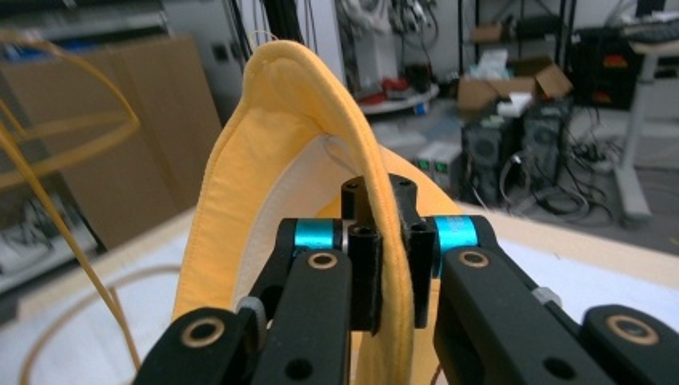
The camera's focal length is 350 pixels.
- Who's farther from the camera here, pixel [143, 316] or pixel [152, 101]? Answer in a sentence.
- Depth comparison of pixel [143, 316] and pixel [152, 101]: the farther is pixel [152, 101].
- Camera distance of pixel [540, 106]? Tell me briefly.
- Pixel [540, 106] lies at roughly 1.56 m from the camera.
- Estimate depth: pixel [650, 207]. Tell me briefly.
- Pixel [650, 207] has a depth from the camera of 1.40 m.
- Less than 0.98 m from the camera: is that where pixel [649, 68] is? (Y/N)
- N.
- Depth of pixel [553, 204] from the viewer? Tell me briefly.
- The camera's distance to pixel [553, 204] comes out to 1.47 m.
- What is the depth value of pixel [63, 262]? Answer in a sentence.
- Seen from the camera, pixel [63, 262] lies at a depth of 1.57 m.
